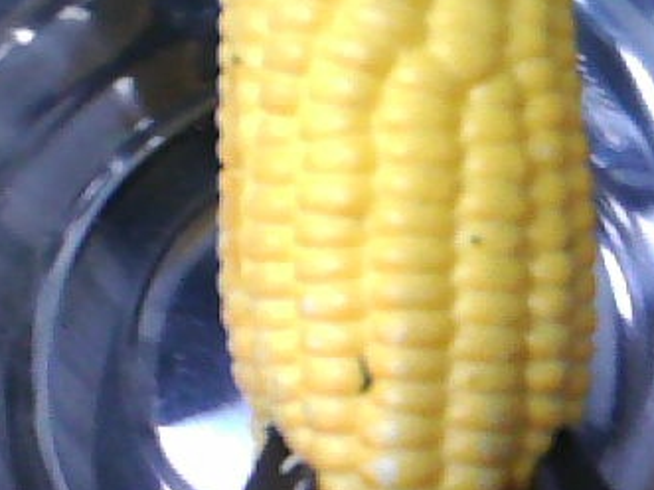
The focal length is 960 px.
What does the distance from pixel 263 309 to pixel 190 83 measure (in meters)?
0.228

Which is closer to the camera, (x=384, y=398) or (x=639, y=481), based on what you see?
(x=384, y=398)

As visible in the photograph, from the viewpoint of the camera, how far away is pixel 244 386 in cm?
10.6

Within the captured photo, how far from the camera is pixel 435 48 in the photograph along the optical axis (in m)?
0.095

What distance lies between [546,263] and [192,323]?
0.806 feet

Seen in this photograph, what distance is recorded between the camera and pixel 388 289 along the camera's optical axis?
0.094 m

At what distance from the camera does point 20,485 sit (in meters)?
0.284

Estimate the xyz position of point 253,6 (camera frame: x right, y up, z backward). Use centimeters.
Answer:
(-0.8, 2.5, -10.4)

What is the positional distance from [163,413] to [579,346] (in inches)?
9.36

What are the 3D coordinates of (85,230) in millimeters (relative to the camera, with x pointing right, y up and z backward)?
(-77, 5, -318)

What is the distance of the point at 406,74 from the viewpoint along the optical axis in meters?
0.095

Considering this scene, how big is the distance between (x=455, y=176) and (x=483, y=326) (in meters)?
0.015

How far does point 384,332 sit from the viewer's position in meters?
0.094

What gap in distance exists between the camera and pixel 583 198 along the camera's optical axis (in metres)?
0.102

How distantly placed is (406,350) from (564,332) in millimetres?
17

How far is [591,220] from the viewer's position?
0.342ft

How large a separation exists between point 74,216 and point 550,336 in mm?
240

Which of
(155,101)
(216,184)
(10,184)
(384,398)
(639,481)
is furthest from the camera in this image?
(216,184)

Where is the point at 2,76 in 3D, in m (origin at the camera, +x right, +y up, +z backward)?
(-0.090, 0.048, -0.280)

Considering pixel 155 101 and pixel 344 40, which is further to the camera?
pixel 155 101

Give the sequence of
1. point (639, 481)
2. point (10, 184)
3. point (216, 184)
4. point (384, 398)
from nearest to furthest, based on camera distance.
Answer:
point (384, 398)
point (639, 481)
point (10, 184)
point (216, 184)

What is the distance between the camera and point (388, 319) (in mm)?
94
